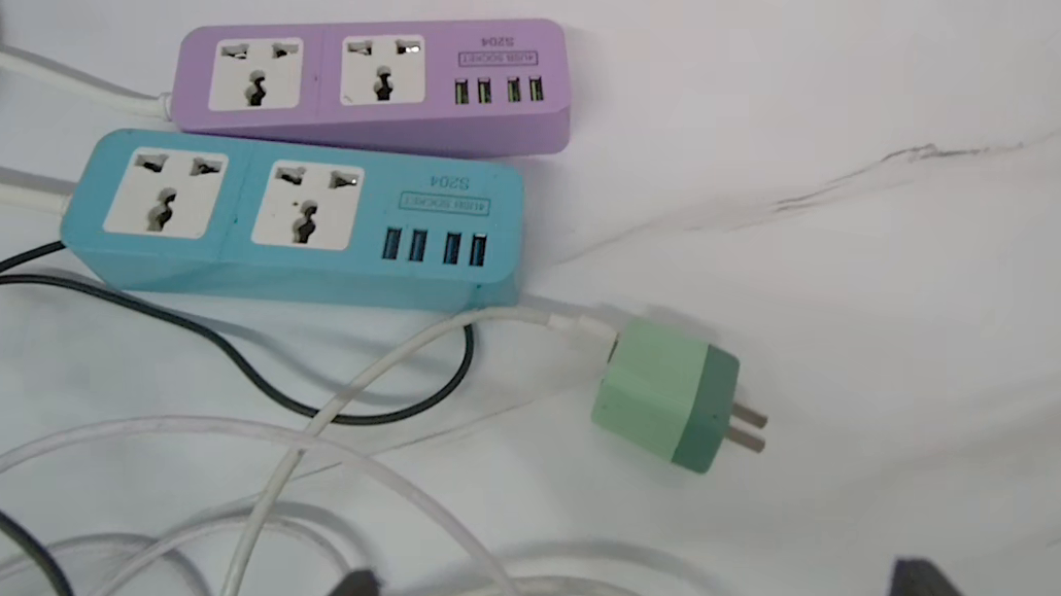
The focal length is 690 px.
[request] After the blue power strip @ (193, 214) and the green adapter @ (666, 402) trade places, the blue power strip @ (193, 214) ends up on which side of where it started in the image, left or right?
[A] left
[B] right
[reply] [B] right
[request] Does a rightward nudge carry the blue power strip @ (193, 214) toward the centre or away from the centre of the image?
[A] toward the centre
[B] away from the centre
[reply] [A] toward the centre
